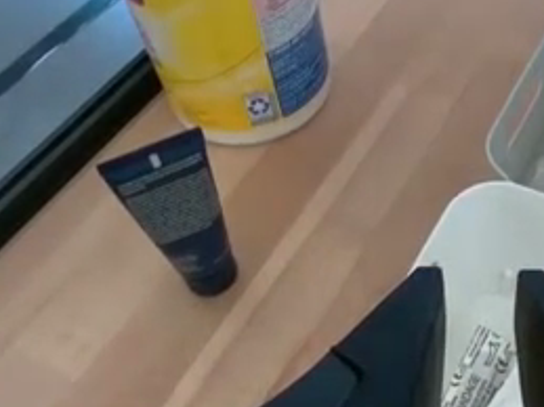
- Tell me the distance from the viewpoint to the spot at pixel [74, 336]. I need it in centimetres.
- Somewhere near 37.9 centimetres.
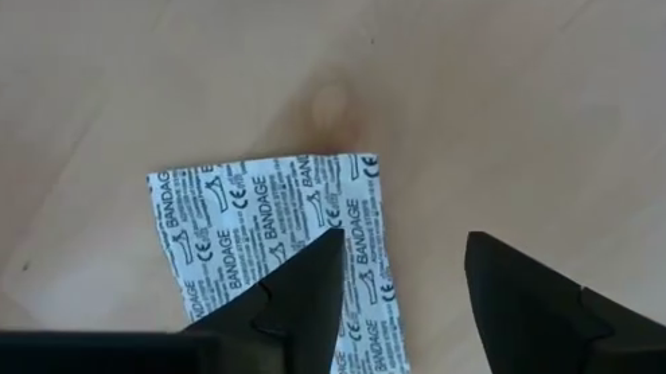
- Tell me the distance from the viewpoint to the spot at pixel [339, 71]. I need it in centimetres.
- Somewhere near 13.3 centimetres.
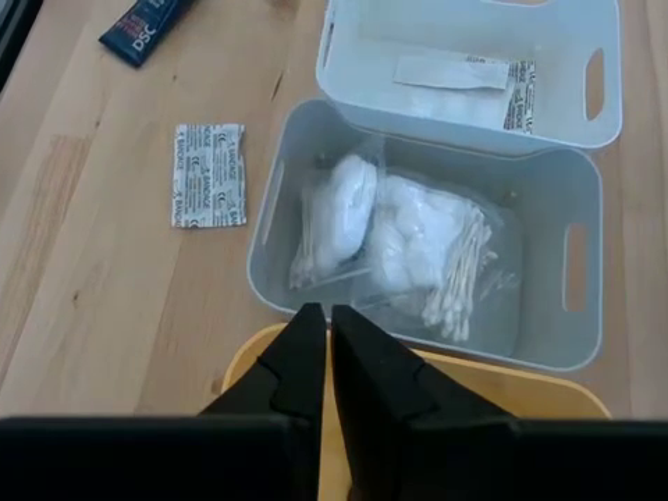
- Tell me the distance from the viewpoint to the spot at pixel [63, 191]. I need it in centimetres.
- Somewhere near 33.2 centimetres.
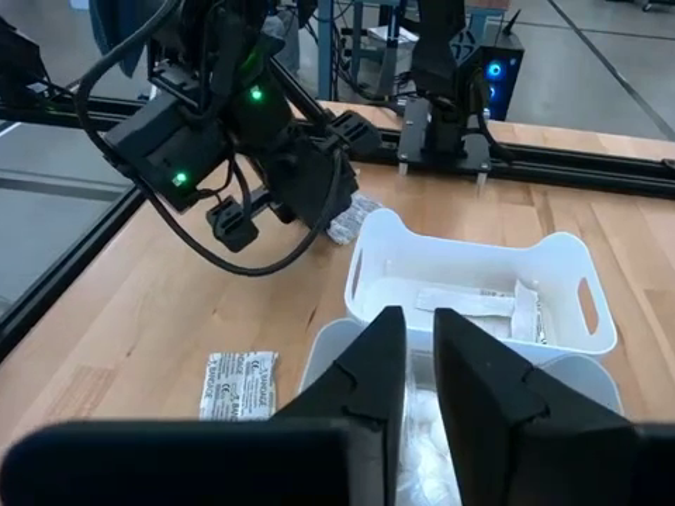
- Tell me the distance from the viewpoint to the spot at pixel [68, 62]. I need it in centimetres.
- Somewhere near 307.9 centimetres.
